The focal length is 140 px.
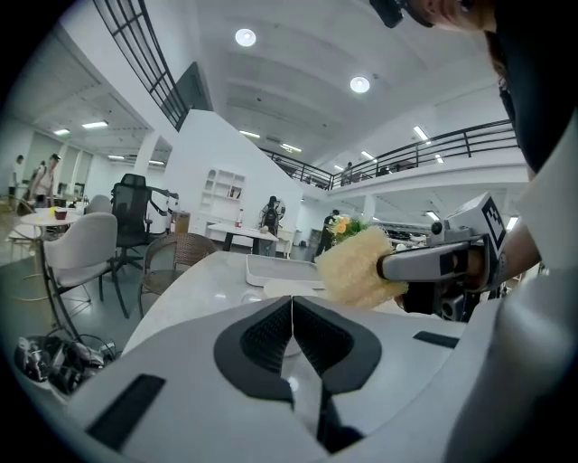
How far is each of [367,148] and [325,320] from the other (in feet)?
21.244

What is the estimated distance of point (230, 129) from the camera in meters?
2.974

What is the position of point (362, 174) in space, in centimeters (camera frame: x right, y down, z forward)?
(262.6, -202.5, 445.2)

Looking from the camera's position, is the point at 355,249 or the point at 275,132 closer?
the point at 355,249

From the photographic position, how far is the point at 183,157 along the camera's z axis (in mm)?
2622

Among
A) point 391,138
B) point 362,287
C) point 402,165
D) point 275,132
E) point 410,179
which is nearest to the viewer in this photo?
point 362,287

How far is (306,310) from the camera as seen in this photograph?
0.290ft

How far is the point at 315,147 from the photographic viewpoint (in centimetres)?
544.5

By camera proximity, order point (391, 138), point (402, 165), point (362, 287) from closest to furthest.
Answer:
1. point (362, 287)
2. point (402, 165)
3. point (391, 138)

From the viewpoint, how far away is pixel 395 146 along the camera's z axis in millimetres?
3899

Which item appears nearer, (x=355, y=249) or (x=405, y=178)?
(x=355, y=249)

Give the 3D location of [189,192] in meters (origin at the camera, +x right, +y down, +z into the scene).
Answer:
(-2.419, -0.912, 2.758)

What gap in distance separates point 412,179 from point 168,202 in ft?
17.228

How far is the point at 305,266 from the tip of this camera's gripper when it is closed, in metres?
0.513

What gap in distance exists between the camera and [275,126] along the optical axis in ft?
16.029

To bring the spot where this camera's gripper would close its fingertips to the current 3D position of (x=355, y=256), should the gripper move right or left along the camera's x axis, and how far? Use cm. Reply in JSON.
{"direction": "right", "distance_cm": 5.7}

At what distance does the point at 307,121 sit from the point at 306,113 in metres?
0.386

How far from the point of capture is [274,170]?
3.470 metres

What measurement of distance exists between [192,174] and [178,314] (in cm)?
370.0

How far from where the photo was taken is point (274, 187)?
349.0 centimetres

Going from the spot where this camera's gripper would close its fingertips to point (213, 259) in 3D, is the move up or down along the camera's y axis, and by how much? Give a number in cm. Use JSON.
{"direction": "down", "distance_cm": 5.3}

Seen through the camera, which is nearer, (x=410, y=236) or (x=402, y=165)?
(x=410, y=236)

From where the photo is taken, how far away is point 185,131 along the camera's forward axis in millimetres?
2546

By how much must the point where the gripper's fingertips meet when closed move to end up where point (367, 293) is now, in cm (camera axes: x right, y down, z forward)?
(6.8, 0.9, 0.8)

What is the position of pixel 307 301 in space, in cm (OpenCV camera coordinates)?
(1.3, 5.5, 9.8)

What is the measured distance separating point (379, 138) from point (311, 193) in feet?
11.253

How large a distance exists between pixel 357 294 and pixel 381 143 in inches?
245.30
